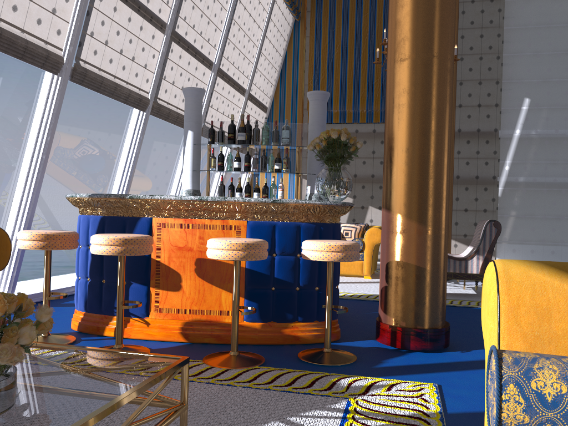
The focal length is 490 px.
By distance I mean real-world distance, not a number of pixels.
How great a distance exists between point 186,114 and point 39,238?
6.91 ft

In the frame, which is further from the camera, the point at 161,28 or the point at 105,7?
the point at 161,28

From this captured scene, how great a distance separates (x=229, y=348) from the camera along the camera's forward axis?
3.48 metres

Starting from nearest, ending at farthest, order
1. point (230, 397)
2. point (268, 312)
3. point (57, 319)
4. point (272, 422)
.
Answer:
point (272, 422) → point (230, 397) → point (268, 312) → point (57, 319)

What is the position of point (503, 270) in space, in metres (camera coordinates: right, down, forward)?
(0.56, 0.14, 1.33)

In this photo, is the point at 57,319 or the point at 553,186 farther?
the point at 553,186

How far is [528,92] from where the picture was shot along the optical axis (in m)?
9.10

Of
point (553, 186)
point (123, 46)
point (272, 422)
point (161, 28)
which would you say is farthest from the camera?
point (553, 186)

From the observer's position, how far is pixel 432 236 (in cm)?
353

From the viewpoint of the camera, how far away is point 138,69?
5615 millimetres

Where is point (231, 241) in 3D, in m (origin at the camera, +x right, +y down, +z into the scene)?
(-0.38, 0.14, 2.98)

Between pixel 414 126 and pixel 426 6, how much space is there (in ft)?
2.82

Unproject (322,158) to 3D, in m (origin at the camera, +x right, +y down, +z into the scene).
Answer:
(0.21, -0.45, 3.74)

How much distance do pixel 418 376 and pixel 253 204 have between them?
159 centimetres

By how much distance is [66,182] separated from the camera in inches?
981

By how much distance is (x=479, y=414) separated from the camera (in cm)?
241

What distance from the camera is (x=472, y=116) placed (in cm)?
946

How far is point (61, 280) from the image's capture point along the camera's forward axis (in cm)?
789

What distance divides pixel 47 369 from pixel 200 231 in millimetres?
1856

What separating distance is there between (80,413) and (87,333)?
99 cm

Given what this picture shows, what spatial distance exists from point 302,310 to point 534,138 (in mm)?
7294

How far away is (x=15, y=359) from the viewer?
1367 mm

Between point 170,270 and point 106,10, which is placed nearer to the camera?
point 170,270
